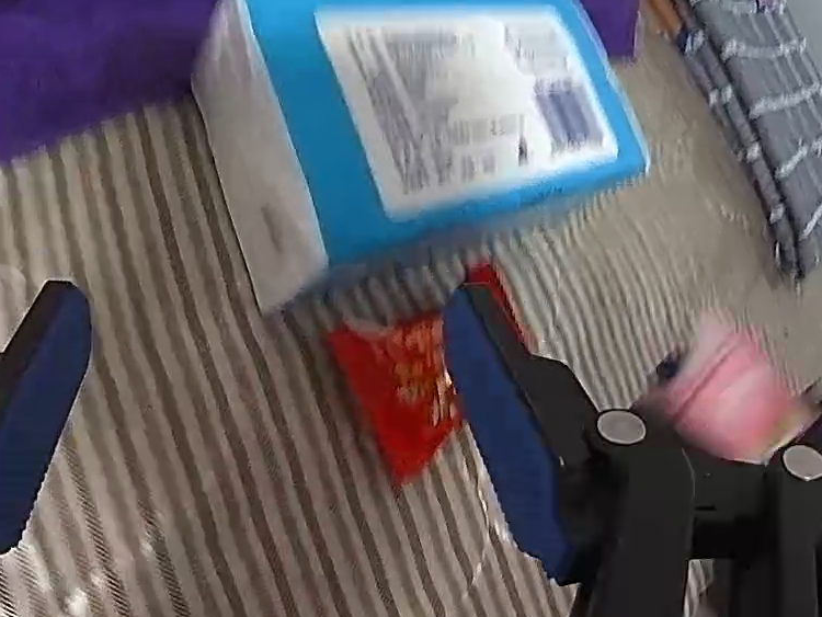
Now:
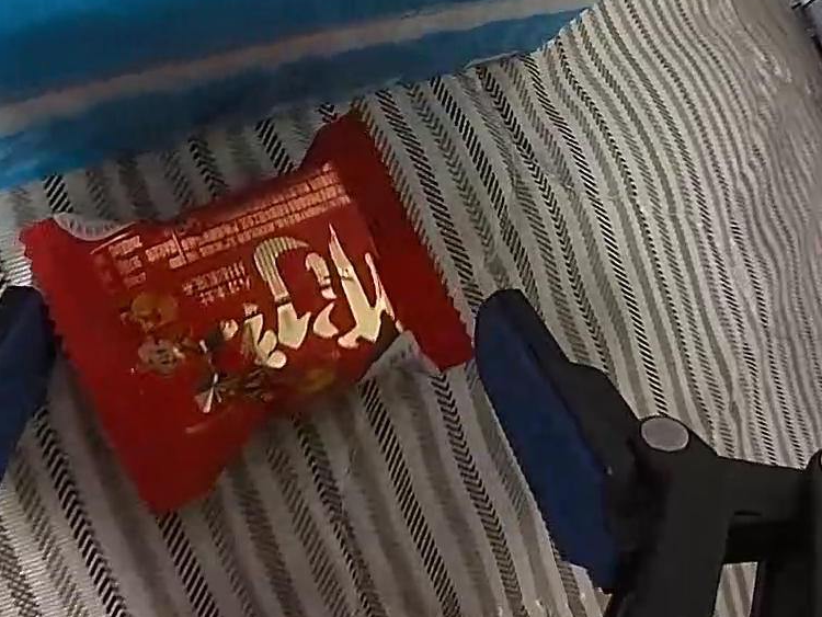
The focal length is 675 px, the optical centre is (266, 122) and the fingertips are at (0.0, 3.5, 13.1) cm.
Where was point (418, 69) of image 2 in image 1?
[508, 227]
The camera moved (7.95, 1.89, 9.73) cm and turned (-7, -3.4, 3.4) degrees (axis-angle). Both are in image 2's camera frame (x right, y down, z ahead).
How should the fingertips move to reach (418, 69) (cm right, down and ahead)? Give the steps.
Match in image 1: (508, 227)
Lens distortion: too large to triangulate
Depth ≈ 15.3 cm
Right of the camera = (x - centre x) × depth / focal length = (418 - 266) × 15.3 / 675 = 3.4 cm
Down from the camera = (y - centre y) × depth / focal length = (69 - 122) × 15.3 / 675 = -1.2 cm
From the fingertips = (right, down, depth) - fingertips = (3.4, -1.2, 15.3) - (0.0, 3.5, 13.1) = (3.4, -4.7, 2.2) cm
Between the fingers? no
